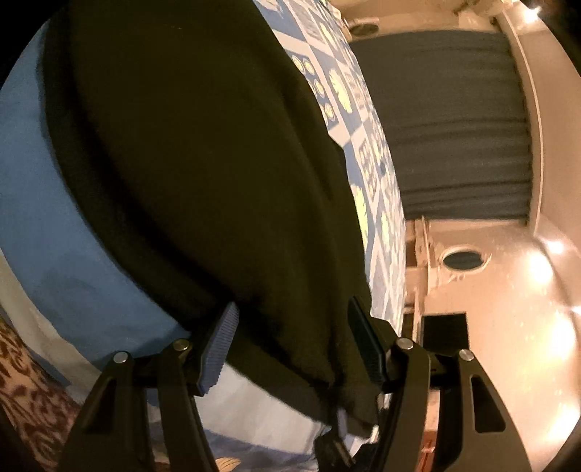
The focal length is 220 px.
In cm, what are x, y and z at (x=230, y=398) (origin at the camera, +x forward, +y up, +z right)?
(10.4, -9.2, -3.7)

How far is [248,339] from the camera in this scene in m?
0.128

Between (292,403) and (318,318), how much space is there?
8.1 cm

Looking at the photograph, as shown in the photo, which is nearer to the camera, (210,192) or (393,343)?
(393,343)

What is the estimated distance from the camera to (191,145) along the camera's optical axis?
0.290 feet

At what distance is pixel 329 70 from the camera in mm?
378

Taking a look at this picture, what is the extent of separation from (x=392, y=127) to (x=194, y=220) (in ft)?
9.744

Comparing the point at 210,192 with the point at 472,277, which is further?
the point at 472,277

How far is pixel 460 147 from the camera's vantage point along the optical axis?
6.840ft

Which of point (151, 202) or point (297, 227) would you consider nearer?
point (151, 202)

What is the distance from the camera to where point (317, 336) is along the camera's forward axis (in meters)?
0.168

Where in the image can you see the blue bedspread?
(55, 225)

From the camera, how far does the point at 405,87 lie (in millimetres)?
1928

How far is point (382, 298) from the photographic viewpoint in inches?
20.34

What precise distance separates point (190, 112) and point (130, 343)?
107 millimetres

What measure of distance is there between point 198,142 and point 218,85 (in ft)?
0.135

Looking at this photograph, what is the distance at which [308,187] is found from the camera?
0.527 feet

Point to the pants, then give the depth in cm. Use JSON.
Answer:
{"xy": [203, 174], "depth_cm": 9.4}

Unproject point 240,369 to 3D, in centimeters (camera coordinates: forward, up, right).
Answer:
(11.7, -7.7, -3.2)

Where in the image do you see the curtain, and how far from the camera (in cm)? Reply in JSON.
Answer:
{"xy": [454, 123], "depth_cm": 193.1}
